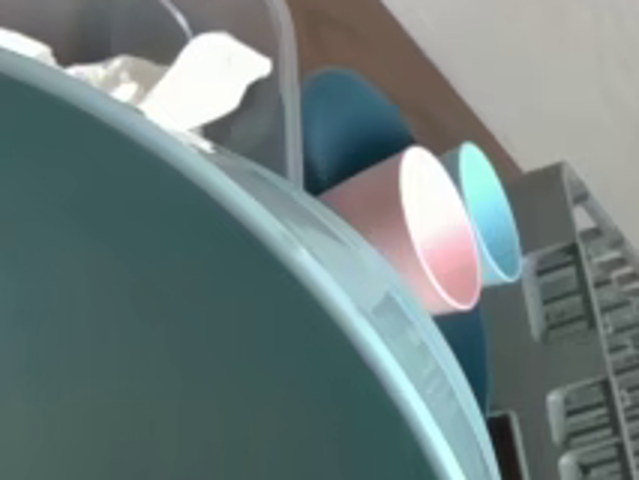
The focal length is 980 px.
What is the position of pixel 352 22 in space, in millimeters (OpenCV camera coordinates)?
(25, -150, 675)

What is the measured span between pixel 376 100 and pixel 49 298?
40.5 cm

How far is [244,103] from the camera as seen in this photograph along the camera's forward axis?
0.325 m

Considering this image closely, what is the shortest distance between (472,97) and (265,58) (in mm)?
551

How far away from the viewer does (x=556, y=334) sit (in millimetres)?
606

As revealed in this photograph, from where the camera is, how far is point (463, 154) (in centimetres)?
49.3

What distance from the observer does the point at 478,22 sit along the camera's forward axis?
0.767m

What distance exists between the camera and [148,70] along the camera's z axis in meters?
0.330

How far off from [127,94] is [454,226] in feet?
0.617

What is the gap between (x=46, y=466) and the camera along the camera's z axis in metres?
0.143

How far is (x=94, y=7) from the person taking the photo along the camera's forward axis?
0.339 m

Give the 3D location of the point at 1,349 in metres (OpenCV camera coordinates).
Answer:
(-0.041, 0.014, 0.139)

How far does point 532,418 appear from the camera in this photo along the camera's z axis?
59.2cm

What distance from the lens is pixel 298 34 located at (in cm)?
59.3

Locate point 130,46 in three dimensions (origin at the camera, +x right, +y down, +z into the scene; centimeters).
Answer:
(-6.3, -6.7, 35.3)
